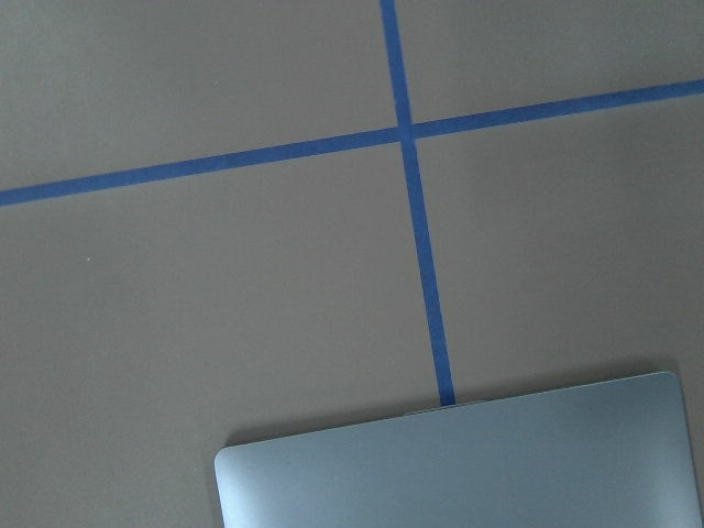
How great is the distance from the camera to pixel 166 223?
34.3 centimetres

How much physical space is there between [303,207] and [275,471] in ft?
0.574

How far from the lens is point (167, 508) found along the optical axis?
0.343 m

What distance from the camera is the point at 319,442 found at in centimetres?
33.5

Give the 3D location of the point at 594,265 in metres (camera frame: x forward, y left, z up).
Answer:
(0.342, -0.163, 0.000)

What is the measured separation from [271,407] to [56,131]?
23.5 cm

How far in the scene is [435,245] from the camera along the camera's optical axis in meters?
0.343

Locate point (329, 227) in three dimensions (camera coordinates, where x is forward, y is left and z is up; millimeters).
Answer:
(343, 15, 26)

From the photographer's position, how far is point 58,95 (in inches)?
13.47

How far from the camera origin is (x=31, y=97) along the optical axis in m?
0.342

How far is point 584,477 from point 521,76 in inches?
10.58

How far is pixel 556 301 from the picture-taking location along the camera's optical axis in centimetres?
34.2

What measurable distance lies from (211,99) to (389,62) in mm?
122

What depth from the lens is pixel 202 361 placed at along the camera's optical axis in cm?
34.3

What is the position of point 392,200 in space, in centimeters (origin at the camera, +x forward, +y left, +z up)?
(34.2, -2.7, 4.4)

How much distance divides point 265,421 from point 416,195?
183mm

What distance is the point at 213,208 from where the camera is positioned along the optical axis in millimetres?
343

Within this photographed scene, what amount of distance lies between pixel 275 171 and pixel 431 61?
0.128 m
